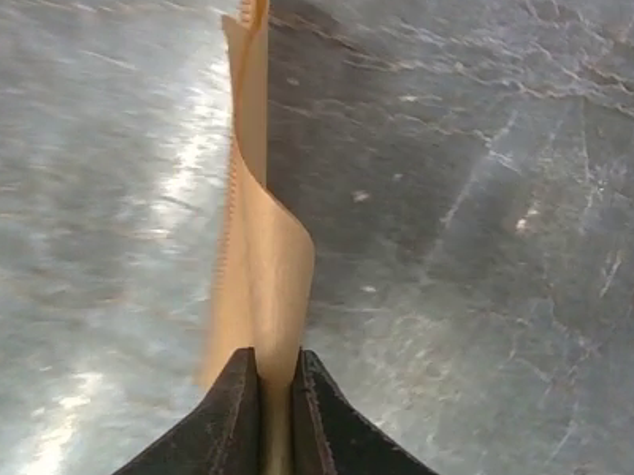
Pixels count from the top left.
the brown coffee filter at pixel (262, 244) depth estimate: 12 cm
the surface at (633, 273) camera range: 17 cm
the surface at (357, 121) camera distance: 18 cm
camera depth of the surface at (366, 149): 18 cm
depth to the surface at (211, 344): 20 cm
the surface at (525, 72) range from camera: 17 cm
